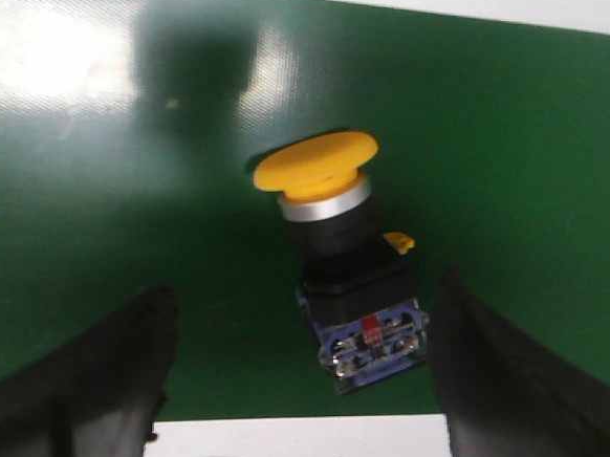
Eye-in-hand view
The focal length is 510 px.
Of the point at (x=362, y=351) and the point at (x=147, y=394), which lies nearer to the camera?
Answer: The point at (x=147, y=394) is nearer the lens.
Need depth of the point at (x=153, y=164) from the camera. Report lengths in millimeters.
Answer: The depth is 169 mm.
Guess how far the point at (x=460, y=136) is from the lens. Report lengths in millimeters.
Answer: The camera is 185 mm from the point at (x=460, y=136).
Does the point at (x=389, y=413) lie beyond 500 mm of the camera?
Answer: Nope
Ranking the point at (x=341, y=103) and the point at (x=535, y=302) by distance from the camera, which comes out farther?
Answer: The point at (x=535, y=302).
